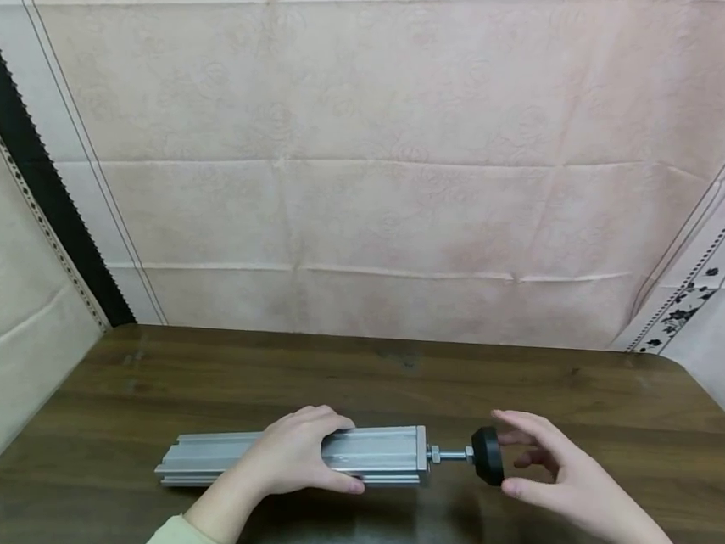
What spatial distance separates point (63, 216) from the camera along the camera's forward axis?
0.557 m

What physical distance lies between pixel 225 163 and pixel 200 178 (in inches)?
1.66

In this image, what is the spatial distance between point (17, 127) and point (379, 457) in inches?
24.10

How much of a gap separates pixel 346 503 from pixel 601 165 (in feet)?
1.843

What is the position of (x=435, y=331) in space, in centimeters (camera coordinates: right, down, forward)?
(12.9, 11.7, 72.8)

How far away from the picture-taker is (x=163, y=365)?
63.0cm

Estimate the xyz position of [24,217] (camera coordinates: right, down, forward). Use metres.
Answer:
(-0.505, -0.091, 0.565)

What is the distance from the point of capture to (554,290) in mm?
662

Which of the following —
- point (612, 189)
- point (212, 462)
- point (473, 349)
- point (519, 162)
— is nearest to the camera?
point (212, 462)

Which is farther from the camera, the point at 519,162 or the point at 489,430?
the point at 519,162

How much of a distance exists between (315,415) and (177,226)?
1.196 ft

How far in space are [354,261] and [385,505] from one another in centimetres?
36.3

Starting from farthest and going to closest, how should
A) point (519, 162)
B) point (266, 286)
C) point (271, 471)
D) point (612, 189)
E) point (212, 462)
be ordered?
point (266, 286) > point (612, 189) > point (519, 162) > point (212, 462) > point (271, 471)

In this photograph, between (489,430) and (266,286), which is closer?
(489,430)

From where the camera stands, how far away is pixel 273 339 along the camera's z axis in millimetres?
707

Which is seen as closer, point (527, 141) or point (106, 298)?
point (527, 141)

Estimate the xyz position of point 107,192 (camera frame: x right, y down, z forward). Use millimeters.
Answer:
(-357, -124, 538)

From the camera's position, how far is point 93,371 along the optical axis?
2.014 feet

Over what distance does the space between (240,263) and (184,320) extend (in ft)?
0.628

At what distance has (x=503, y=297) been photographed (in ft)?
2.192

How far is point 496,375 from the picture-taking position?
670mm

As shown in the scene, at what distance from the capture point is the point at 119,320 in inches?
28.14

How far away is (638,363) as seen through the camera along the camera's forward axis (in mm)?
727
